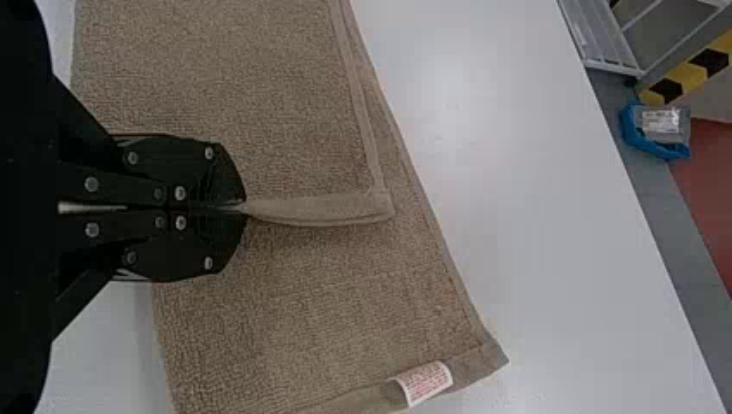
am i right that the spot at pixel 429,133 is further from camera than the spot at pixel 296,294 Yes.
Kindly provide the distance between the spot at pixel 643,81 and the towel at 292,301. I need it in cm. 232.6 centimetres.
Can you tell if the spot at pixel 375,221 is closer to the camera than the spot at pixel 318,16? Yes.
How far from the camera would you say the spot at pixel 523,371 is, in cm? 23.0 centimetres.
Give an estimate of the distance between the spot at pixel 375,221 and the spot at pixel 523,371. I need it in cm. 13.1 centimetres.
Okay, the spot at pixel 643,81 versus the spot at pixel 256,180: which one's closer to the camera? The spot at pixel 256,180.
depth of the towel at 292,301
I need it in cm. 21.4 centimetres.
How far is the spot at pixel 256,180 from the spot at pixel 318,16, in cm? 14.6 centimetres.
